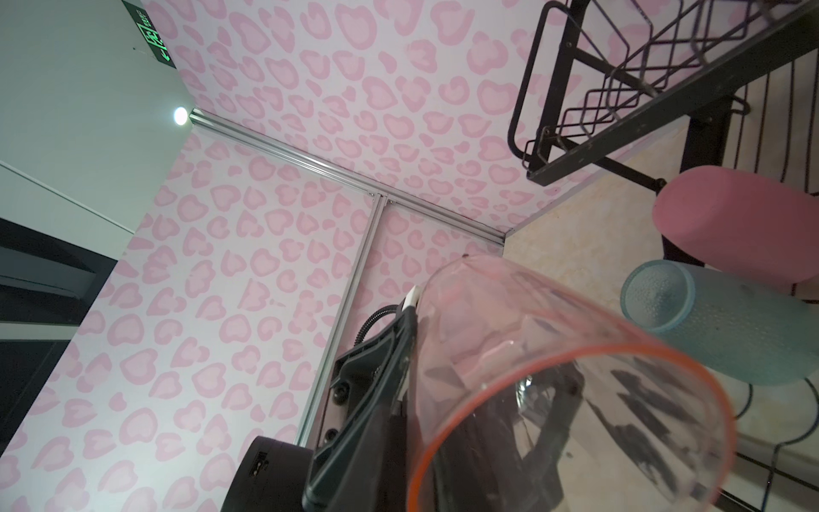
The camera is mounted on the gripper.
in-plane offset from the tool axis to the pink tumbler near x=743, y=222: 258 millimetres to the right, then 13 millimetres up
lateral gap from the fingertips to the frosted blue-grey tumbler near x=678, y=299: 208 millimetres to the right
the frosted blue-grey tumbler near x=678, y=299 forward distance from tips along the gripper's axis: 116 millimetres
